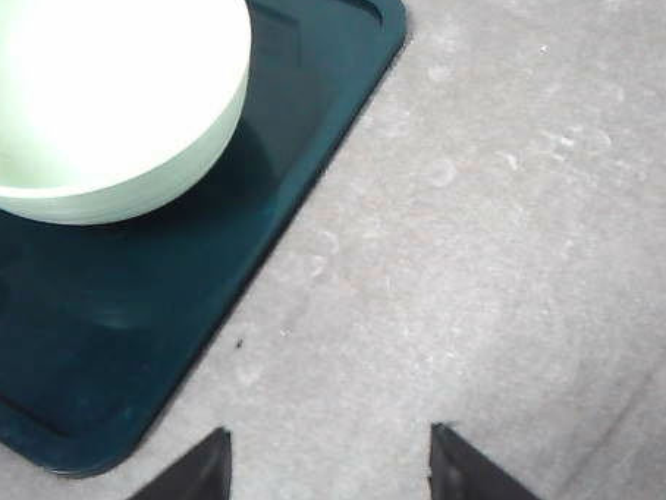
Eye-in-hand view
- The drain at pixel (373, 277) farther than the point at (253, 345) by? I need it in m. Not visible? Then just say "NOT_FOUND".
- NOT_FOUND
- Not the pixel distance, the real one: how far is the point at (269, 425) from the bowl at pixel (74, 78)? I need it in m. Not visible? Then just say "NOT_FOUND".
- 0.179 meters
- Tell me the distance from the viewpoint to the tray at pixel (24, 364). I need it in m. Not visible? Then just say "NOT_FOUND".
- 0.254 meters
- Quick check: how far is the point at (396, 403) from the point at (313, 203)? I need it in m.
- 0.096 meters
